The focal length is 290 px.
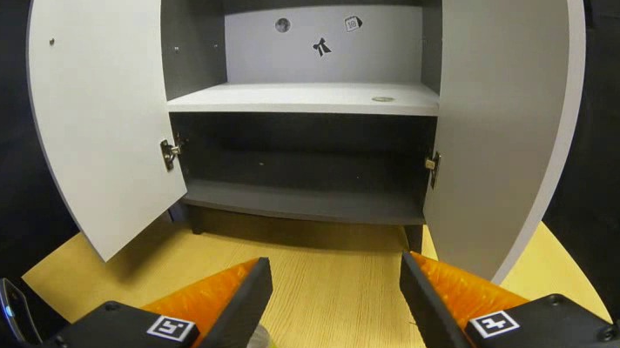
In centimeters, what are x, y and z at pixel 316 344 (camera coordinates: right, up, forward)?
(0.4, -30.1, 35.4)

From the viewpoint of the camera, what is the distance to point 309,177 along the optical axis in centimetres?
60.8

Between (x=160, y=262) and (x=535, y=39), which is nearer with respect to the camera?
(x=535, y=39)

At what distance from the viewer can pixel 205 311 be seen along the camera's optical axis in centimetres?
9.4

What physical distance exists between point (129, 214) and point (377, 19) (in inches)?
25.31

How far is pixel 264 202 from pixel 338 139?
0.251m

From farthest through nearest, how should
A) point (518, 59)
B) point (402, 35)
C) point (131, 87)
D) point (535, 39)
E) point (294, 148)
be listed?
point (294, 148) → point (402, 35) → point (131, 87) → point (518, 59) → point (535, 39)

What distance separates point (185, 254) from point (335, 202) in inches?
13.92

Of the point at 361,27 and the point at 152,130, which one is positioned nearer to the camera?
the point at 152,130

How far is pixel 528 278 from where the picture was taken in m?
0.360

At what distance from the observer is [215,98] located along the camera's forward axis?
1.490 feet

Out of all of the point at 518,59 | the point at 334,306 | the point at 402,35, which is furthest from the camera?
the point at 402,35

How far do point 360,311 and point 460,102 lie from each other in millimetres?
390

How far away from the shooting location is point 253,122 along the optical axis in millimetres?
678

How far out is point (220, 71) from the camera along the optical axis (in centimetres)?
59.7

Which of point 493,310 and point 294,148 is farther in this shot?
point 294,148

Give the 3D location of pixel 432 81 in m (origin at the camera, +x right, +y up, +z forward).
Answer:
(0.217, 0.182, 0.433)

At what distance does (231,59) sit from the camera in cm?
60.1

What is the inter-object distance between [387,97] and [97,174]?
18.69 inches

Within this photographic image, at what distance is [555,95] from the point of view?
4.47 inches

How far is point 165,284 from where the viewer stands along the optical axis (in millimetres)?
460

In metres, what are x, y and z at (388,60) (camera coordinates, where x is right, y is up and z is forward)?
(0.168, 0.272, 0.530)

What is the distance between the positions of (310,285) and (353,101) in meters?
0.367
